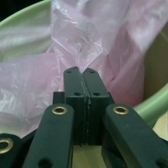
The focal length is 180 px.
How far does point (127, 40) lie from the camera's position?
0.170 metres

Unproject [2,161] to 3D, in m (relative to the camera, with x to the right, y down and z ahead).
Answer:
(-0.024, 0.023, 0.051)

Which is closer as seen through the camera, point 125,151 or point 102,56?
point 125,151

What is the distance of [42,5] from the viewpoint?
24.2 cm

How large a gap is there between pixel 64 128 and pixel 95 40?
0.392 ft

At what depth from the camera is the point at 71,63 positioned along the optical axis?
0.543ft

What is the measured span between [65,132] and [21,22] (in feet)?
0.733

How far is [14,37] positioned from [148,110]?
0.684ft

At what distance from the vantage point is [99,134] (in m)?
0.090

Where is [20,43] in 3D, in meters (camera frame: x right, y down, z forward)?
(-0.091, -0.058, 0.244)

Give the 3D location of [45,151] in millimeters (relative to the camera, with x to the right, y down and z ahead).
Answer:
(-12, 20, 54)

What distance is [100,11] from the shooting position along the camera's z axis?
0.569 feet

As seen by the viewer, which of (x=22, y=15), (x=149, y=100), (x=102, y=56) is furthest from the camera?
(x=22, y=15)

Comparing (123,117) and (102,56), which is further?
(102,56)

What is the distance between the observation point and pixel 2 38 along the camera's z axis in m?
0.235

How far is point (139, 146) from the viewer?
2.25 inches

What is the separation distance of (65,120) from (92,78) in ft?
0.141

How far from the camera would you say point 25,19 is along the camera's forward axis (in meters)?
0.242

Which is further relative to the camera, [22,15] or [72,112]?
[22,15]

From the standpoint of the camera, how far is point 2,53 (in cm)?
23.8

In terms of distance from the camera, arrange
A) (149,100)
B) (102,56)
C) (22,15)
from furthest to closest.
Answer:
(22,15) → (102,56) → (149,100)

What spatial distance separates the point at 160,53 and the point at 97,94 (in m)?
0.137
